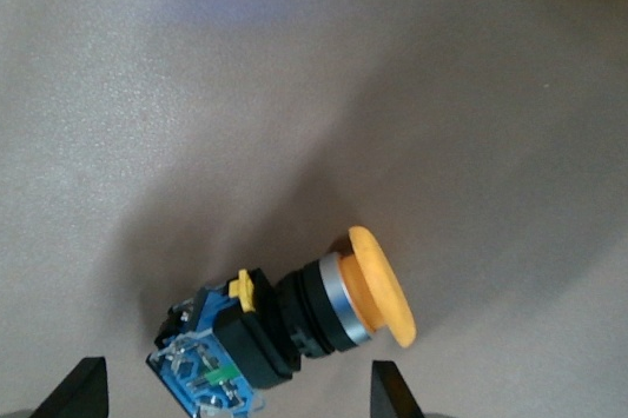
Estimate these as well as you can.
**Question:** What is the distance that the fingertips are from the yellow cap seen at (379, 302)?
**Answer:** Approximately 2.5in

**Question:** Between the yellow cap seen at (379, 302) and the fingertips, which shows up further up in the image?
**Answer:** The yellow cap seen at (379, 302)

